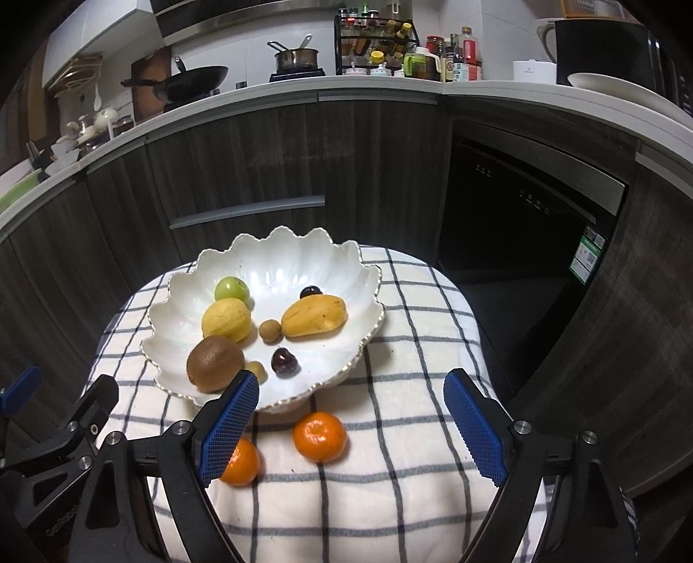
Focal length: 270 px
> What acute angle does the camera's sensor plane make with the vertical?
38 degrees
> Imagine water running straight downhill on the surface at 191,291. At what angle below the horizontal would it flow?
56 degrees
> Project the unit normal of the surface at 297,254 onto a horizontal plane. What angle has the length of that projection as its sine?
55 degrees
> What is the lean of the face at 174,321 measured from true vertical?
34 degrees
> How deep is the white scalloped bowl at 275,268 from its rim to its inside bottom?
6 cm
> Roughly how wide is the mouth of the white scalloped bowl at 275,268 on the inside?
27 cm
